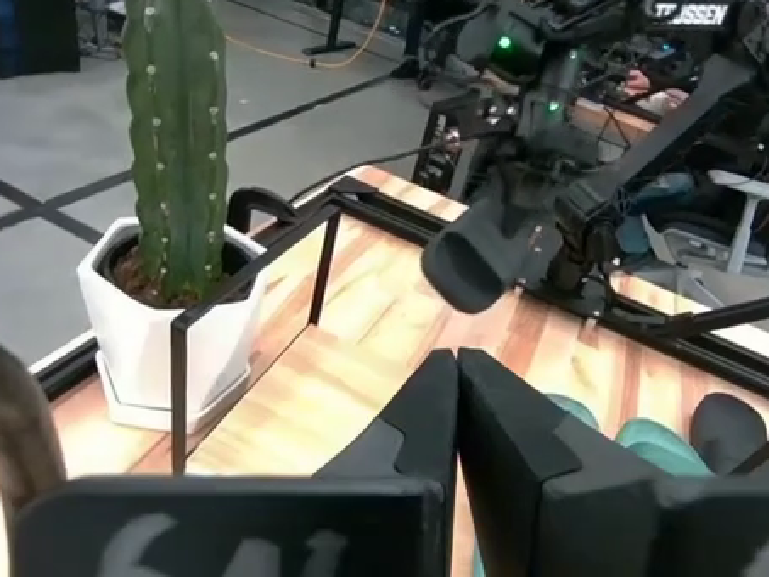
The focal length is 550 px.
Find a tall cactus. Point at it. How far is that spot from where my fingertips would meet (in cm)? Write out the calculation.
Where the fingertips would meet: at (460, 372), depth ≈ 11.0 cm
Tall cactus: at (174, 36), depth ≈ 33.4 cm
Forward = object depth − fingertip depth = 33.4 − 11.0 = 22.4 cm
Right of the fingertips ≈ -15.4 cm
Down from the fingertips ≈ -16.6 cm
Total distance = √(forward² + right² + down²) = √(22.4² + (-15.4)² + (-16.6)²) = 31.9 cm
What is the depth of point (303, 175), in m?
2.994
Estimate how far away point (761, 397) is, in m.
0.734
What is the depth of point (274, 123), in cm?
350.1
